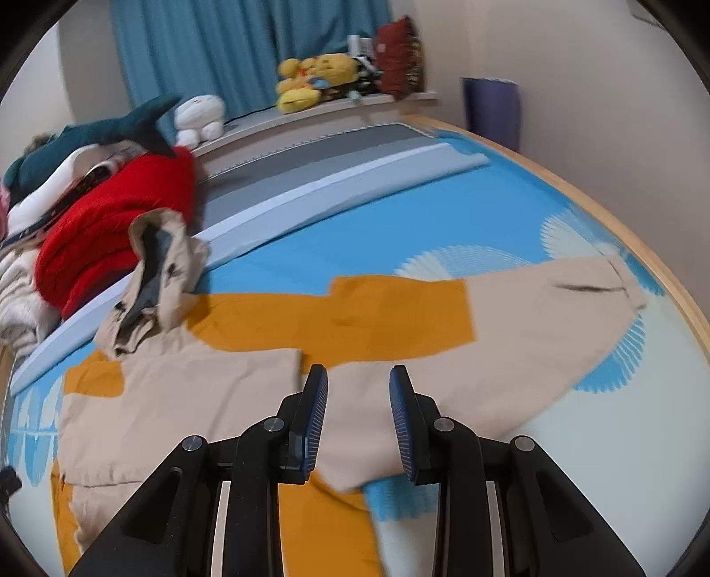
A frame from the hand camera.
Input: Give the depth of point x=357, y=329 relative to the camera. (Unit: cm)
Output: I'd say 28.9 centimetres.
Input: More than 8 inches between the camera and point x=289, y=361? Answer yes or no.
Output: yes
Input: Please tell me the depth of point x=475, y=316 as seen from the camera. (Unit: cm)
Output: That's 30.7 centimetres.
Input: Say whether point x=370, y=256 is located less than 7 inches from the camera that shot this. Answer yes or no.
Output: no
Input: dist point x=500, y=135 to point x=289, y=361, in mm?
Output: roughly 1020 millimetres
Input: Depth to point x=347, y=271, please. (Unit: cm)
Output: 40.7 centimetres, roughly.
